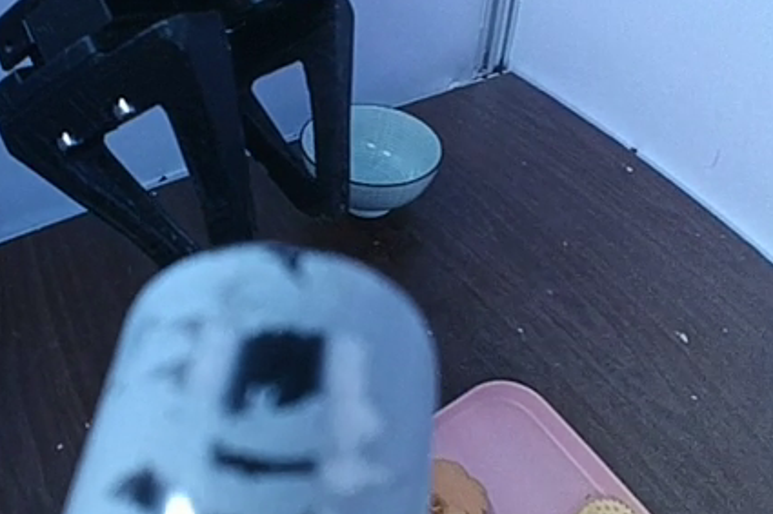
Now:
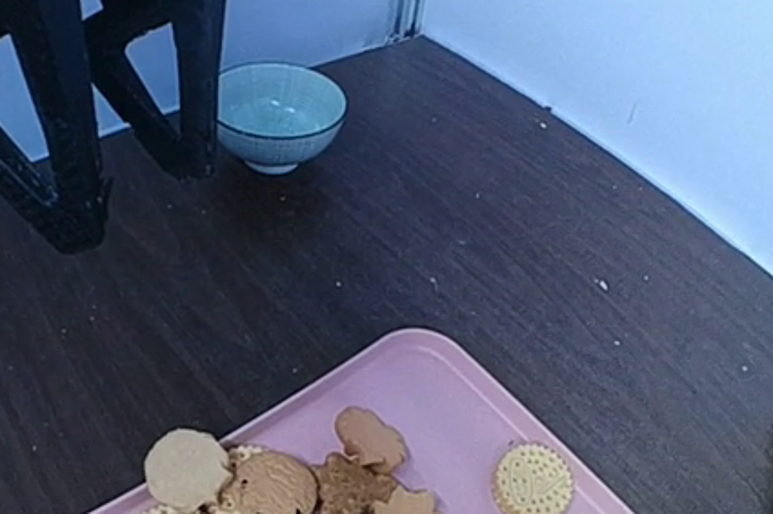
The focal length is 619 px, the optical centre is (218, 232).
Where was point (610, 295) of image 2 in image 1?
[689, 348]
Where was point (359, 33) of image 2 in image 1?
[447, 69]
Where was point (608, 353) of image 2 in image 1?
[685, 407]
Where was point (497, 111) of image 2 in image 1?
[585, 154]
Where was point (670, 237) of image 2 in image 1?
[750, 287]
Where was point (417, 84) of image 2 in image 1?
[507, 124]
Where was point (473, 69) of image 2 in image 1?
[561, 109]
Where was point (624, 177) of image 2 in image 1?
[707, 224]
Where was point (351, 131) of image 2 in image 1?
[443, 175]
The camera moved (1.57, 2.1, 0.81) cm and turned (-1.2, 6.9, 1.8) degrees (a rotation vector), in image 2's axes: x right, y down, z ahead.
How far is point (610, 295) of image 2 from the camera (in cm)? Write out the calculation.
In image 1: (689, 348)
Lens distortion: too large to triangulate
Estimated depth ≈ 39.6 cm
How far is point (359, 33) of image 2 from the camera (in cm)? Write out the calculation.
In image 1: (447, 69)
Lens distortion: too large to triangulate
Estimated depth ≈ 71.0 cm
